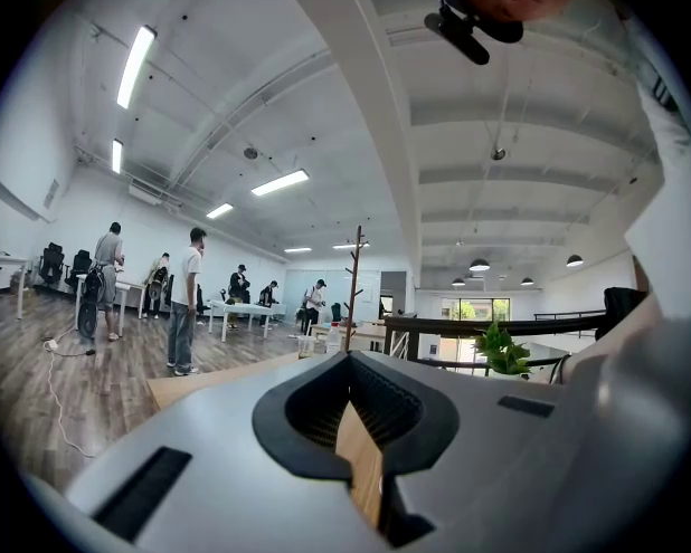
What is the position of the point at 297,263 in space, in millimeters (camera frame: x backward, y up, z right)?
(-6694, 540, -1923)

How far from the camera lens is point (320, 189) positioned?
373.4cm

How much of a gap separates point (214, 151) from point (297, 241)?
457.3cm

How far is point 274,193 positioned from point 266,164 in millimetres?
1045

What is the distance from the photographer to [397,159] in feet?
3.567

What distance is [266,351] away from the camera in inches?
120.46

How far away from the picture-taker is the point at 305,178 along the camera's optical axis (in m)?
2.254

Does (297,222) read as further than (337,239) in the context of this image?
No

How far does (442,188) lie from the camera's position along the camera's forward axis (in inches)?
125.03

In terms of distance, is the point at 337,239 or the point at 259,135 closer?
the point at 259,135

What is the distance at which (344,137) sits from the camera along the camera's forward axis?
2.316m

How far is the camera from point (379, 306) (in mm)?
5682

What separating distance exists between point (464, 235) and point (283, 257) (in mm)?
6756

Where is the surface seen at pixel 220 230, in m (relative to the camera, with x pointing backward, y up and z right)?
(-4.478, 1.402, -3.875)

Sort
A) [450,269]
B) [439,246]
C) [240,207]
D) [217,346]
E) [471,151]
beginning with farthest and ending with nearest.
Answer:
[450,269], [439,246], [240,207], [217,346], [471,151]

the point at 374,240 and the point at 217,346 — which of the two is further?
the point at 374,240

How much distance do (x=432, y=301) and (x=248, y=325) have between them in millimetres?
6733

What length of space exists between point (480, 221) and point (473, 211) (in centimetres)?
34.6

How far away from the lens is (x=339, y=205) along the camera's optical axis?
4.340 metres

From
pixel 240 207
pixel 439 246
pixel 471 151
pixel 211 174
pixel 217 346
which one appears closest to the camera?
pixel 471 151

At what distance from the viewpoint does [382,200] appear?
13.034 feet

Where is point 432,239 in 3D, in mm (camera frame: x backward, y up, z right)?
(-5433, 1281, 3022)

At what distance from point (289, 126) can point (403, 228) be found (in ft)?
7.958
